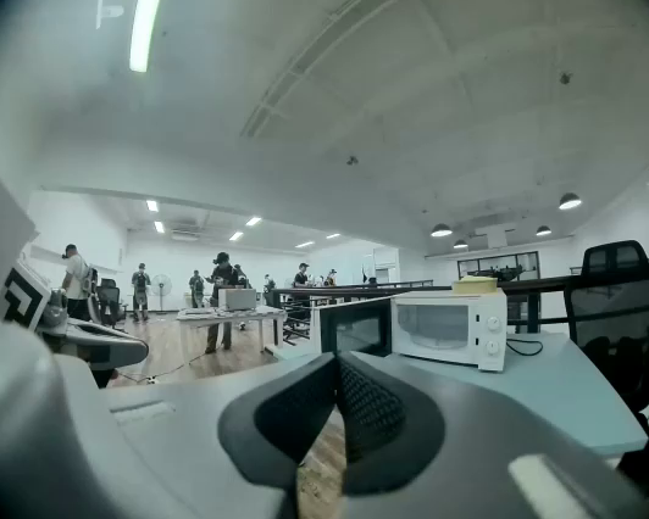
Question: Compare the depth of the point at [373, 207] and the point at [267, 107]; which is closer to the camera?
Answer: point at [267, 107]

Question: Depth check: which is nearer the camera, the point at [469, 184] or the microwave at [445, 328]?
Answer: microwave at [445, 328]

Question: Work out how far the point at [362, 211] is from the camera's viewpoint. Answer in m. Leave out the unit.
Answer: 3.97

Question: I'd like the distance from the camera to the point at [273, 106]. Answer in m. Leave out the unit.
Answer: 2.28

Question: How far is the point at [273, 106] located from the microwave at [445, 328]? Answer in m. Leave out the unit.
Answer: 3.29

